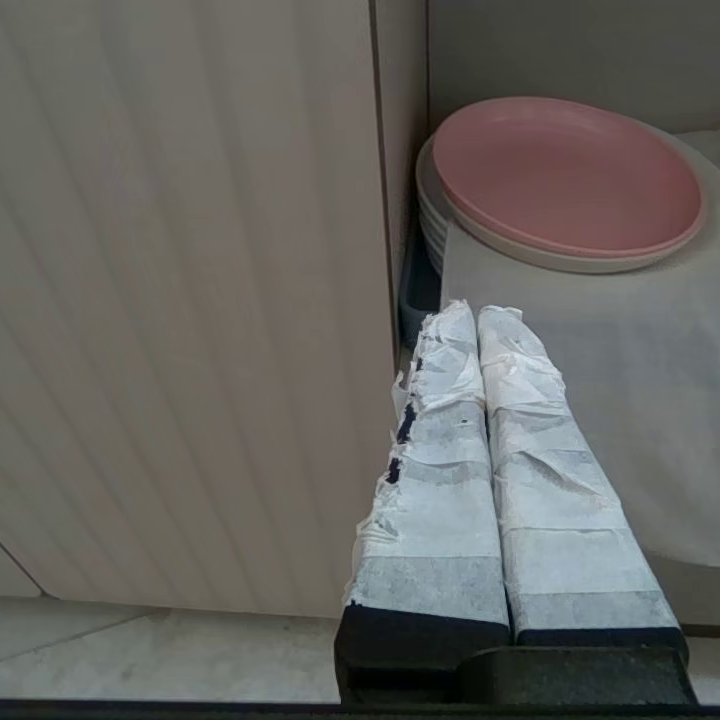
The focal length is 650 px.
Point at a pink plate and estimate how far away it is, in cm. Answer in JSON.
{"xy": [560, 173], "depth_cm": 51.8}
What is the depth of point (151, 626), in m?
0.78
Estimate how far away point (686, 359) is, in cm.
44.0
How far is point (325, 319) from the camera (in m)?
0.41
